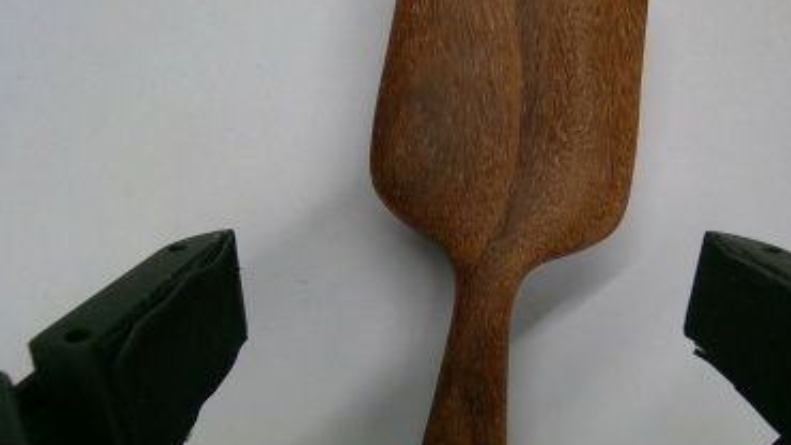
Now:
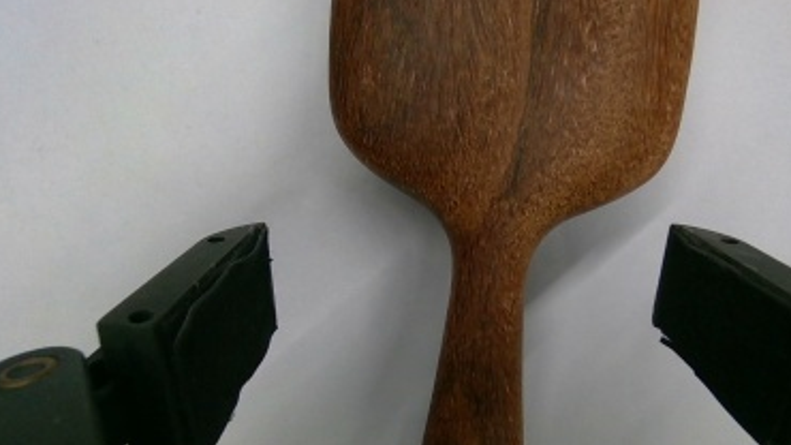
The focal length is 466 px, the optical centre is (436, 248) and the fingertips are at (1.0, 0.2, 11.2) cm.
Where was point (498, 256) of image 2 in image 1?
[491, 284]
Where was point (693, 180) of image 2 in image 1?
[647, 247]
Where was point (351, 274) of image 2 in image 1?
[370, 306]
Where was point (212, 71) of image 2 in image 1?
[274, 142]
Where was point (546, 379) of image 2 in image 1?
[529, 406]
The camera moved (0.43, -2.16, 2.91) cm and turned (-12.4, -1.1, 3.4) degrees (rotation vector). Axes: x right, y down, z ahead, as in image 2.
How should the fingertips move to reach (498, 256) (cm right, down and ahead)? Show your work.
Match in image 1: (491, 284)
Lens distortion: small
Without the rotation = (491, 284) rotated by (12.4, 1.1, -3.4) degrees = (500, 179)
Disparity in y = 179 - 256 = -77 px
Pixels from centre = 179 - 248 = -69 px
Depth = (focal length * move down - pixels from centre * move ahead) / disparity = (466 * (-2.16) - (-69) * 2.91) / (-77) = (-1006.56 - (-200.79)) / (-77) = -805.77 / (-77) = 10.5 cm
Right of the camera = (x - centre x) * depth / focal length = (498 - 436) * 10.5 / 466 = 1.4 cm
Down from the camera = (y - centre y) * depth / focal length = (256 - 248) * 10.5 / 466 = 0.2 cm
From the fingertips = (right, down, depth) - fingertips = (1.4, 0.2, 10.5) - (1.0, 0.2, 11.2) = (0.4, 0.0, -0.7) cm
Would the fingertips close on that exact spot? yes
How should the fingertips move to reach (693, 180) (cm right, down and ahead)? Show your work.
Match in image 1: (647, 247)
Lens distortion: small
Without the rotation = (647, 247) rotated by (12.4, 1.1, -3.4) degrees = (660, 131)
Disparity in y = 131 - 180 = -49 px
Pixels from centre = 131 - 248 = -117 px
Depth = (focal length * move down - pixels from centre * move ahead) / disparity = (466 * (-2.16) - (-117) * 2.91) / (-49) = (-1006.56 - (-340.47)) / (-49) = -666.09 / (-49) = 13.6 cm
Right of the camera = (x - centre x) * depth / focal length = (693 - 436) * 13.6 / 466 = 7.5 cm
Down from the camera = (y - centre y) * depth / focal length = (180 - 248) * 13.6 / 466 = -2.0 cm
From the fingertips = (right, down, depth) - fingertips = (7.5, -2.0, 13.6) - (1.0, 0.2, 11.2) = (6.5, -2.2, 2.4) cm
Would the fingertips close on that exact spot? no
